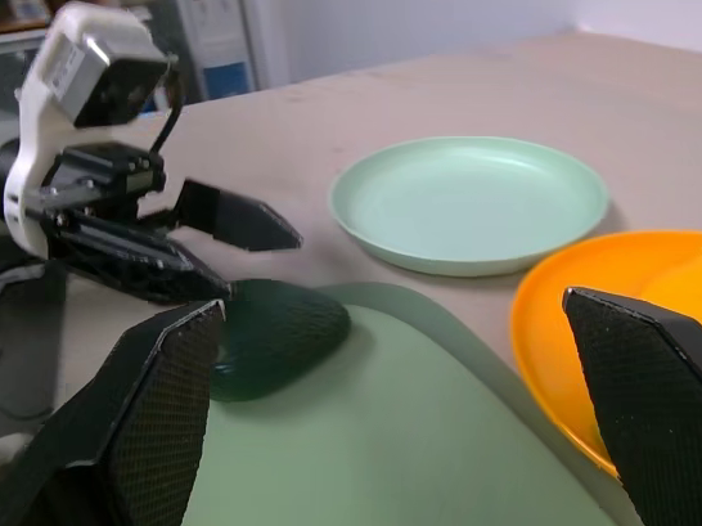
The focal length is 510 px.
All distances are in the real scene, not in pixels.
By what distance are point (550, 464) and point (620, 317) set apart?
140mm

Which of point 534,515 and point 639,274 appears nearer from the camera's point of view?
point 534,515

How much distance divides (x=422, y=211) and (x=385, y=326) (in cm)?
13.5

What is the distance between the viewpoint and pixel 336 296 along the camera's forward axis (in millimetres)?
302

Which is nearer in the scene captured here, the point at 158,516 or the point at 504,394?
the point at 158,516

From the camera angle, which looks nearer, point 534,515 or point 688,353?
point 688,353

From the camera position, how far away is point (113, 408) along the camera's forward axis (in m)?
0.061

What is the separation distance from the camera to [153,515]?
65 mm

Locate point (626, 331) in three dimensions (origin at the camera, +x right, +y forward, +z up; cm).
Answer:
(4.4, 8.1, -1.1)

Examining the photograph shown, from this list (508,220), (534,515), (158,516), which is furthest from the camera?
(508,220)

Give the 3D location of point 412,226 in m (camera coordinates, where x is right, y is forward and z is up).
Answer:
(0.044, 0.365, 0.026)

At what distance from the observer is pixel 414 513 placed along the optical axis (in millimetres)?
188

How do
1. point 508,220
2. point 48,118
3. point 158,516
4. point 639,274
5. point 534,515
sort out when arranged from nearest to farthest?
point 158,516 < point 534,515 < point 48,118 < point 639,274 < point 508,220

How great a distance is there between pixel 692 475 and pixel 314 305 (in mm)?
195

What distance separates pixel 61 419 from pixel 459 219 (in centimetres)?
33.1

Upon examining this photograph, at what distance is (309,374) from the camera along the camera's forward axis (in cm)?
25.1

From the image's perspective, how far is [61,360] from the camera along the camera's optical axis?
0.923 ft

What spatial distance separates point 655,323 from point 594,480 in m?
0.146

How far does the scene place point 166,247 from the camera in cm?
21.5

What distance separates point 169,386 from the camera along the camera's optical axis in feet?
0.236

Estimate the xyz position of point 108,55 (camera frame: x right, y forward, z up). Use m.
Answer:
(-0.098, 0.206, 0.084)

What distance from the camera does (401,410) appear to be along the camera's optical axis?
0.229 meters

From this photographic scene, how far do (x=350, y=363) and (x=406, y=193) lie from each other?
19.2 centimetres
